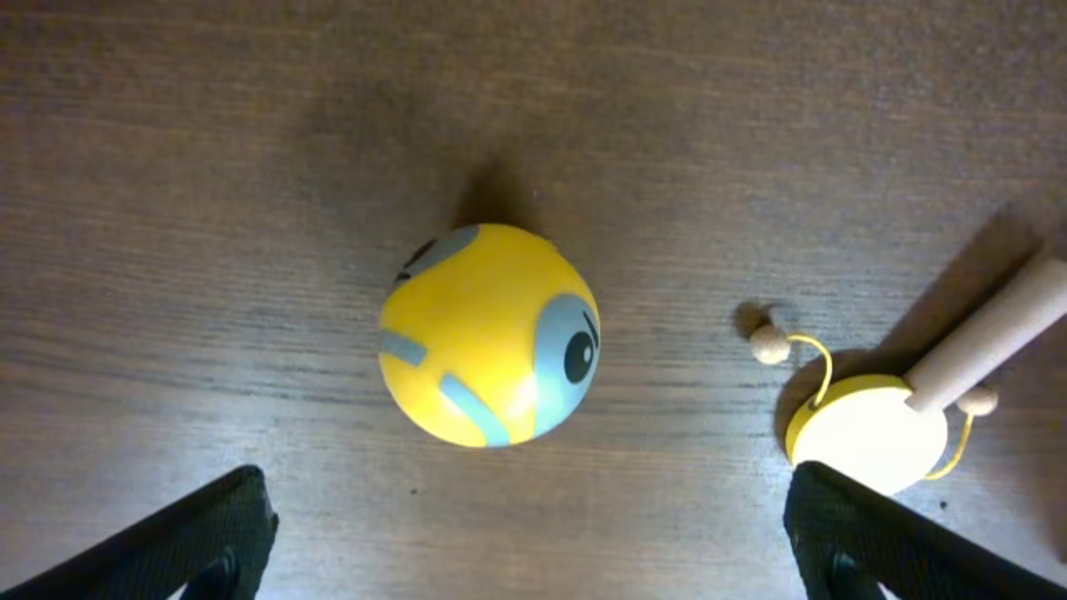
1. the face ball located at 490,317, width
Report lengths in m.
Approximately 0.052 meters
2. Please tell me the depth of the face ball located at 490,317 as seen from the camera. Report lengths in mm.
Approximately 119 millimeters
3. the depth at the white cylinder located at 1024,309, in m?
Approximately 0.158 meters
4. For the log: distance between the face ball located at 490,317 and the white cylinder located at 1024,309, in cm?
Approximately 15.9 centimeters
